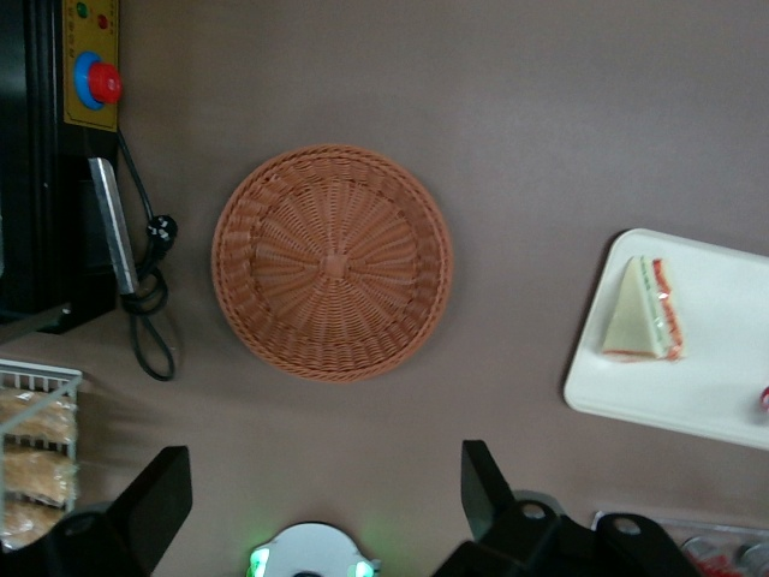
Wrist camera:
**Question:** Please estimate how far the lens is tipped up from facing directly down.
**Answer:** 12 degrees.

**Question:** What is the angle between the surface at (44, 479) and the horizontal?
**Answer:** 9 degrees.

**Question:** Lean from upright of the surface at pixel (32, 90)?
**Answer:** 47 degrees.

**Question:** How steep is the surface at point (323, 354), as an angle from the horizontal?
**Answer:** 51 degrees.

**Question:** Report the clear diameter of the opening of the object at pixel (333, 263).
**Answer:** 0.274 metres.

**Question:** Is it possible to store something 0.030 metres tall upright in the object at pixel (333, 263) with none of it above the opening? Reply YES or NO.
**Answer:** YES.

